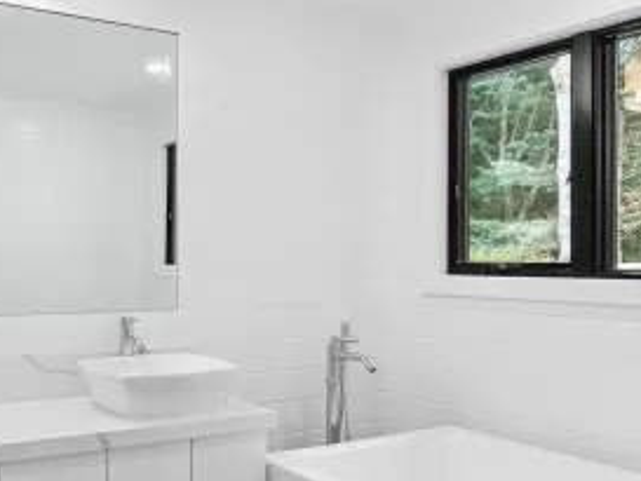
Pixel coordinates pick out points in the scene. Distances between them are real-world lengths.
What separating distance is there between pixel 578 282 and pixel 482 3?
125 cm

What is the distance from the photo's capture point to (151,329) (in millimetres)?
3249

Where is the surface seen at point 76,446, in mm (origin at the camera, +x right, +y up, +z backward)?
(-752, -634, -2407)

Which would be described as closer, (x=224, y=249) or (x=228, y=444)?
(x=228, y=444)

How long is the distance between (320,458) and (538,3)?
6.35ft

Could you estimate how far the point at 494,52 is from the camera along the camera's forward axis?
136 inches

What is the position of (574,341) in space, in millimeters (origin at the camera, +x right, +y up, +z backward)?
(927, -377, -3058)

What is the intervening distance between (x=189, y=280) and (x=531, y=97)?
64.5 inches

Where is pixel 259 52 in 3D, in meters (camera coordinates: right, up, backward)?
(-0.28, 0.83, -3.60)

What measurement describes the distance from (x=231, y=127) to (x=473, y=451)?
167 centimetres

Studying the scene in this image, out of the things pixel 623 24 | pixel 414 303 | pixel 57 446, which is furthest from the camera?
pixel 414 303

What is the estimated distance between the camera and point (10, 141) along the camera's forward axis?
300 cm

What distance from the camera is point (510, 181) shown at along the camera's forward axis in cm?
356

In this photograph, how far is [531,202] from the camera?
3472 mm

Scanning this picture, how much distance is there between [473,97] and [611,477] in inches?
70.0

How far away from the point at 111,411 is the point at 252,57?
5.56 feet

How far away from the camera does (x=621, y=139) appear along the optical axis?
3.18 m

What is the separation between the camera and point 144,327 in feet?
10.6

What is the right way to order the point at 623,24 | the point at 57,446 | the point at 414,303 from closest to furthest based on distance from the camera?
the point at 57,446 → the point at 623,24 → the point at 414,303

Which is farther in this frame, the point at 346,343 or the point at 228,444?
the point at 346,343

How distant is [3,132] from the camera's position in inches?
117

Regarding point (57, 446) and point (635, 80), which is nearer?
point (57, 446)

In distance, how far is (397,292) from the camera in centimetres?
378
